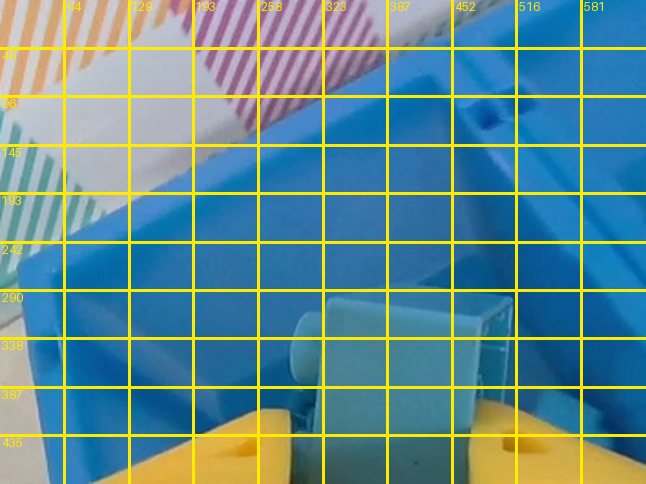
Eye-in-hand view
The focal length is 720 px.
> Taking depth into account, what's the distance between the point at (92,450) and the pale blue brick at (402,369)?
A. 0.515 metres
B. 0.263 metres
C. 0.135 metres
C
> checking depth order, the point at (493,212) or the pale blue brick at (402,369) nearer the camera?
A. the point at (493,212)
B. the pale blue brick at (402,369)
B
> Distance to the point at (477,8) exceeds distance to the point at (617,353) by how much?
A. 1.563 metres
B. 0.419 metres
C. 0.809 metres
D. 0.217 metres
D
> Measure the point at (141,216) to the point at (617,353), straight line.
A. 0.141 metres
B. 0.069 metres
A
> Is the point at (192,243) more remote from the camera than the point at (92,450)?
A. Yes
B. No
A
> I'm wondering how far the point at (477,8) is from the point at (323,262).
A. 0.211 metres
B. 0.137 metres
A
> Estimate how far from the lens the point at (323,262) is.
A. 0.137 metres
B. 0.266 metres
B
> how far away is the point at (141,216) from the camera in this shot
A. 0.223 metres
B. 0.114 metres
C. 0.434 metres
A
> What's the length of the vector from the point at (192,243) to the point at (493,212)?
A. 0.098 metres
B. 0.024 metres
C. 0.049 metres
A
